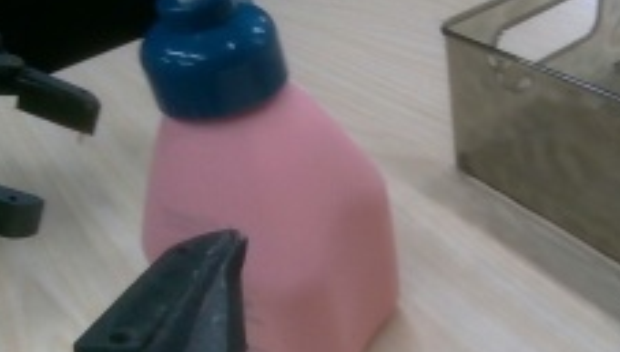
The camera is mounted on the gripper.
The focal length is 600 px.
How far is the spot at column 487, row 121 from me, looking through this camera? Report lengths in centimeters. Format: JSON
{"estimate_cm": 26.3}
The spot at column 553, row 230 vs the spot at column 110, row 268: is the first one nearer the camera? Format: JSON
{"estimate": true}
Tell me the distance between the spot at column 411, row 143 and the spot at column 378, row 342. Report lengths in centimeters. Format: JSON
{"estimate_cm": 13.7}
Tell me: the spot at column 411, row 143 or the spot at column 378, row 342, which is nearer the camera? Format: JSON
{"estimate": "spot at column 378, row 342"}
Tell me the distance from the viewpoint to the spot at column 476, row 159. Report lengths in centimeters. Format: JSON
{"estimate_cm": 28.6}
Judging from the image, how far is the spot at column 476, row 159 from the spot at column 391, row 257? Report lengths in centimeters. Format: JSON
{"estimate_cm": 9.5}
If you measured straight from the spot at column 553, row 230 to the spot at column 487, row 121 with a ruler, what would you get? Report lengths in centimeters. Format: JSON
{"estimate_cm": 5.7}
